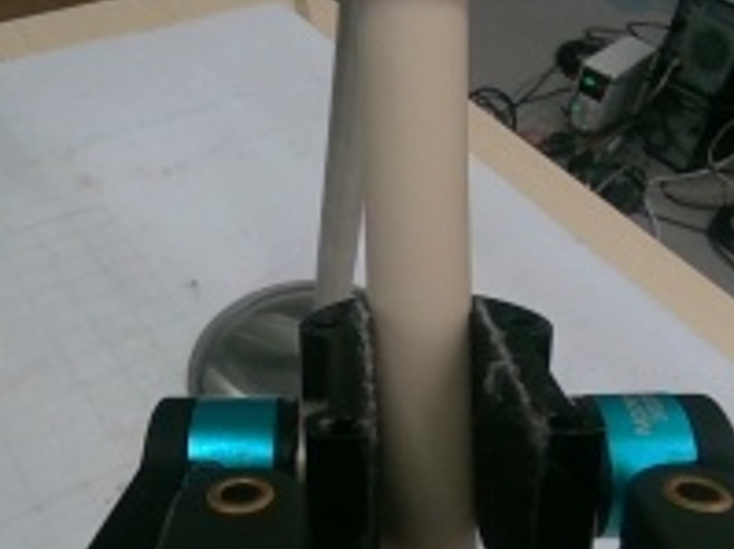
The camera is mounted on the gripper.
The spot at column 654, row 138 appears at a camera distance of 1782 millimeters.
Along the camera's viewing axis, the spot at column 680, row 160 is 1748 millimeters out.
Of the spot at column 555, row 521 and the spot at column 160, row 351, nearest the camera position is the spot at column 555, row 521.
Out of the spot at column 658, row 462 and the spot at column 82, row 359, the one further from the camera is the spot at column 82, row 359.
The distance from the camera to the spot at column 274, row 392 is 425 millimeters.
The distance of the spot at column 658, row 462 from the spot at column 680, row 160 is about 1807 millimeters.
